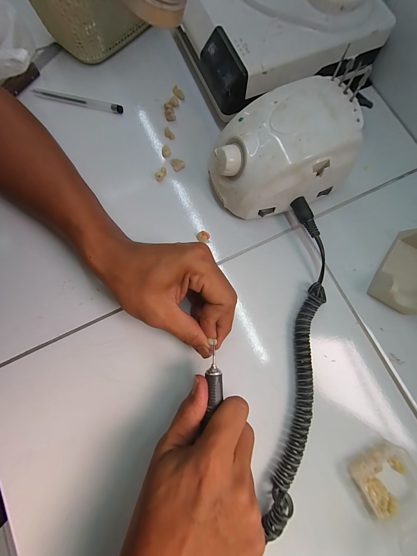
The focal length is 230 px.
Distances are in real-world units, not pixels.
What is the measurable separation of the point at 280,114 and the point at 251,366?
248mm

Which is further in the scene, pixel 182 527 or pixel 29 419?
pixel 29 419

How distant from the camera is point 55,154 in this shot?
0.777 feet

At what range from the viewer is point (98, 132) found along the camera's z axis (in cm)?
34.3

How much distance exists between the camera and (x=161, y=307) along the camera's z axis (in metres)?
0.197

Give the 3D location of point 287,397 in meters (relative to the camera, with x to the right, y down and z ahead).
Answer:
(0.082, 0.125, 0.241)

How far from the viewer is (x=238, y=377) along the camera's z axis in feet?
0.790

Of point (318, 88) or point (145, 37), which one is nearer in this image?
point (318, 88)

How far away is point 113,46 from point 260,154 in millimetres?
300

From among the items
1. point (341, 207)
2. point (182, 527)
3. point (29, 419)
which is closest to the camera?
point (182, 527)

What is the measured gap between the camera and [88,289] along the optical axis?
26.4 cm

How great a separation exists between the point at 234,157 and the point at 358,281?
0.196m

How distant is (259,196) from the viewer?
0.785 feet

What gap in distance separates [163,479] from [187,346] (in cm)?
11.1

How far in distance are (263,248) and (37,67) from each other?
41.4 cm

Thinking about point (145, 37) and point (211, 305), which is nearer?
point (211, 305)

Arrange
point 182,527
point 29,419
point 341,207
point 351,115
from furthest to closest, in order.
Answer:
point 341,207, point 29,419, point 351,115, point 182,527

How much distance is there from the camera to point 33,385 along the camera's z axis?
0.808 feet

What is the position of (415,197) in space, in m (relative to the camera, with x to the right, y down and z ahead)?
(0.257, -0.100, 0.288)

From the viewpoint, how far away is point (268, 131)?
0.217m

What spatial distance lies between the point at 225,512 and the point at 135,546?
0.066 meters

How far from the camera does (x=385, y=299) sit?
0.247 m

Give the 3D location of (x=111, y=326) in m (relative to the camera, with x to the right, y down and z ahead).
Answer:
(-0.107, 0.053, 0.256)
